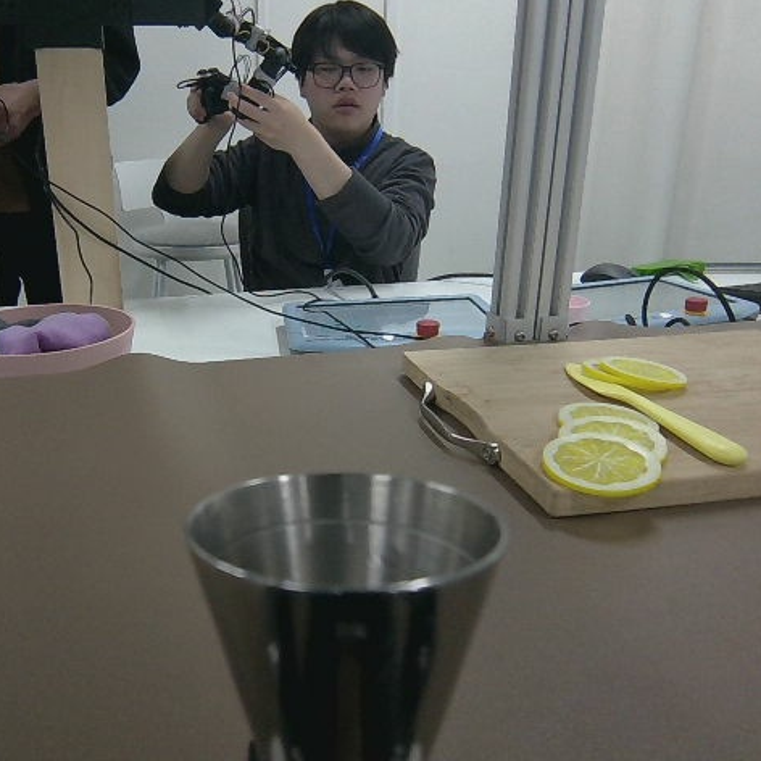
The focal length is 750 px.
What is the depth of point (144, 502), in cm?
41.5
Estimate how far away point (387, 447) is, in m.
0.476
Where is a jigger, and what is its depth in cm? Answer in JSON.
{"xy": [363, 558], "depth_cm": 13.9}
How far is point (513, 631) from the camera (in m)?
0.308
